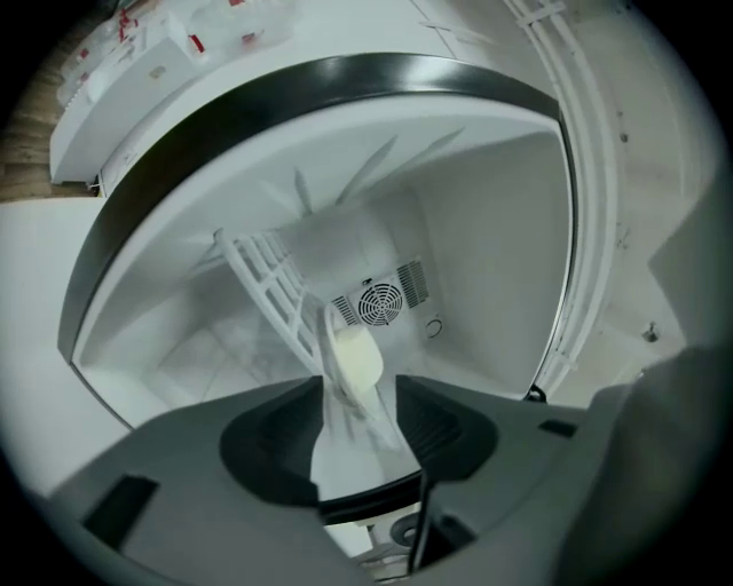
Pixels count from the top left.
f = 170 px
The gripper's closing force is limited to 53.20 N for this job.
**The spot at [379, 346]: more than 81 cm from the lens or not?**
no

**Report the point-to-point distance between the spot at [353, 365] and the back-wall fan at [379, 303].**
approximately 15.6 cm

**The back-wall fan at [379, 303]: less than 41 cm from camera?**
yes

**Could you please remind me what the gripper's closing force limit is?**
The closing force is limited to 53.20 N.

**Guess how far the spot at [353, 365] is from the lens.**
approximately 15.1 cm

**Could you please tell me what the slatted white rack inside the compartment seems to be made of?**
It seems to be made of white plastic or coated metal.

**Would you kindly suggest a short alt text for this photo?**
Gripper reaching into an open white compartment

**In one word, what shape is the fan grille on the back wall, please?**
Round

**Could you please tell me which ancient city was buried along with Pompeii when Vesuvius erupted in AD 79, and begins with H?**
Herculaneum

